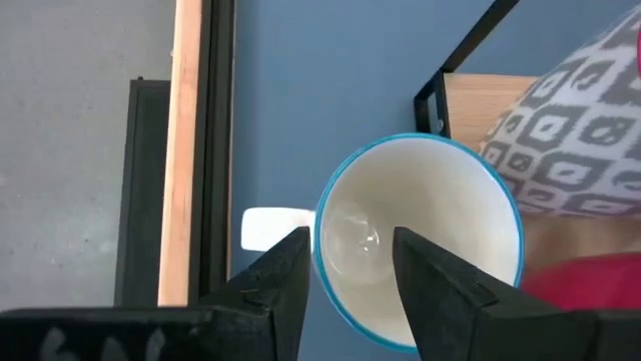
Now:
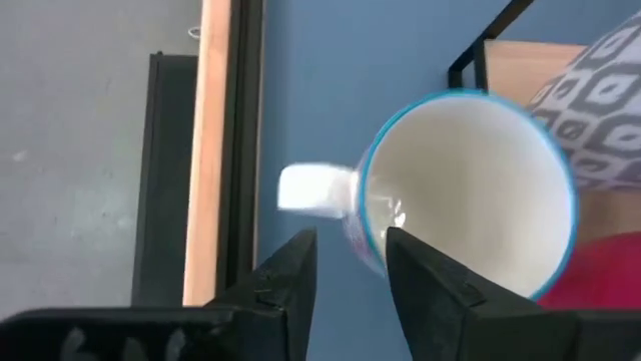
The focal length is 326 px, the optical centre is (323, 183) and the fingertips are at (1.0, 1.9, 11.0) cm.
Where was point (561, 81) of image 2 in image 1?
[509, 116]
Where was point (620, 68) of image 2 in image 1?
[554, 110]
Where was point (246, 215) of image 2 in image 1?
[218, 239]
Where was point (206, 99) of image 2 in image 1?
[177, 136]
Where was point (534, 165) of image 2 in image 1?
[485, 196]
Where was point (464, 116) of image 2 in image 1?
[419, 155]
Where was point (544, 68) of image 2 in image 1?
[500, 99]
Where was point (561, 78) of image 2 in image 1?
[510, 113]
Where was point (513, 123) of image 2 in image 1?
[463, 161]
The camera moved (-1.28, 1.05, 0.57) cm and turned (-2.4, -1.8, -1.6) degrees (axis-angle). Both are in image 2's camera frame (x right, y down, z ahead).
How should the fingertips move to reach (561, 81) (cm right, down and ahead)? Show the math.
Match in image 1: (509, 116)
Lens distortion: small
Corrected for the turn = (509, 116) rotated by (2.4, 1.8, 1.6) degrees = (527, 106)
Shift in x = 527 - 561 = -34 px
Pixels from centre = 527 - 323 = 204 px
Depth = (focal length * move right - pixels from centre * move ahead) / shift = (326 * (-1.28) - 204 * 0.57) / (-34) = (-417.28 - 116.28) / (-34) = -533.56 / (-34) = 15.7 cm
Right of the camera ~ 11.7 cm
Down from the camera ~ -5.0 cm
From the fingertips = (right, down, depth) - fingertips = (11.7, -5.0, 15.7) - (1.0, 1.9, 11.0) = (10.7, -6.9, 4.7) cm
Would the fingertips close on that exact spot? no
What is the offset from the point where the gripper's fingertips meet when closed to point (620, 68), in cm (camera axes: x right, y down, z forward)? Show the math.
Match in image 1: (554, 110)
Lens distortion: small
Corrected for the turn = (554, 110) rotated by (2.4, 1.8, 1.6) degrees = (574, 100)
Shift in x = 574 - 620 = -46 px
Pixels from centre = 574 - 323 = 251 px
Depth = (focal length * move right - pixels from centre * move ahead) / shift = (326 * (-1.28) - 251 * 0.57) / (-46) = (-417.28 - 143.07) / (-46) = -560.35 / (-46) = 12.2 cm
Right of the camera ~ 11.3 cm
Down from the camera ~ -4.4 cm
From the fingertips = (right, down, depth) - fingertips = (11.3, -4.4, 12.2) - (1.0, 1.9, 11.0) = (10.3, -6.3, 1.2) cm
Would the fingertips close on that exact spot? no
